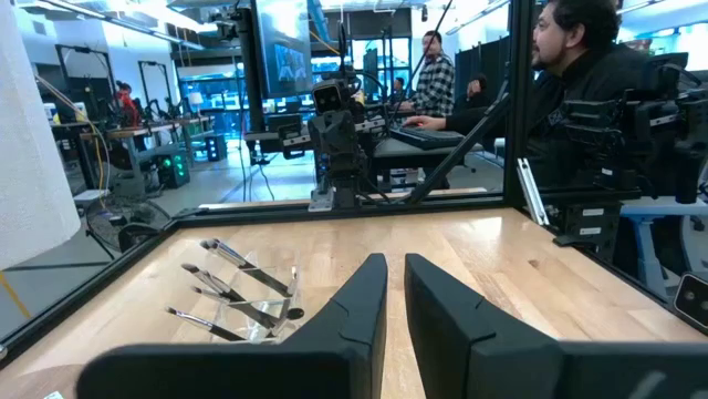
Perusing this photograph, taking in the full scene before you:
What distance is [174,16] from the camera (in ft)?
15.404

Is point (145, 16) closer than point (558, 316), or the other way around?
point (558, 316)

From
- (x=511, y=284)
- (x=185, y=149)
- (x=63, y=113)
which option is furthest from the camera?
(x=185, y=149)

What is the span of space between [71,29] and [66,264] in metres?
3.244

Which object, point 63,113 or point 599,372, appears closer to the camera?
point 599,372

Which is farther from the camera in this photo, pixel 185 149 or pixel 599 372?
pixel 185 149

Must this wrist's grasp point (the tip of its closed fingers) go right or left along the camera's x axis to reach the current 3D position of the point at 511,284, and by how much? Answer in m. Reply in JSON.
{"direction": "right", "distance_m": 0.194}

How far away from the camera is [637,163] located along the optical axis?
74.7cm

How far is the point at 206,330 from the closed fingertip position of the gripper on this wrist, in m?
0.384

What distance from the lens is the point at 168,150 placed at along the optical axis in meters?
4.638

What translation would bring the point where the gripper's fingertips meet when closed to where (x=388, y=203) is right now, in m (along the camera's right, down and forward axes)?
(0.060, -0.019, 0.678)

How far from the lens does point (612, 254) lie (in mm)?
805

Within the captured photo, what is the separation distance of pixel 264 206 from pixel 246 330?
1.514ft

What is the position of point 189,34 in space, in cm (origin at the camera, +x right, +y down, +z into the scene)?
(-226.5, -227.7, 481.7)

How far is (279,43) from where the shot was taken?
1214 mm

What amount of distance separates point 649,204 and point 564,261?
1.477ft

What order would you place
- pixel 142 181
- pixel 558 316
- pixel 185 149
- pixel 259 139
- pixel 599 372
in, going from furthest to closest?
pixel 185 149 > pixel 142 181 > pixel 259 139 > pixel 558 316 > pixel 599 372

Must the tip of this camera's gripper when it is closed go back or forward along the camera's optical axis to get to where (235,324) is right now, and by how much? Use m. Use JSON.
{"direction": "forward", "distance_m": 0.313}

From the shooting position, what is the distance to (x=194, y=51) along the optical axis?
4.845 metres

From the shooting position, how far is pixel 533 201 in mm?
698

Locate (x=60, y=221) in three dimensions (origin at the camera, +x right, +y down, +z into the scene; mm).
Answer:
(-190, 11, 227)

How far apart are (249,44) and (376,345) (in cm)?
124.5

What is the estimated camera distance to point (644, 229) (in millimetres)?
806

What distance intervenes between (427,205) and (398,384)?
492 mm

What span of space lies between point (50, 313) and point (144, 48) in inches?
213.32

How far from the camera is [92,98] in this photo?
4.150 meters

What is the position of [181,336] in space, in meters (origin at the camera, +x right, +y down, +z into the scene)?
(-0.202, 0.154, 0.412)
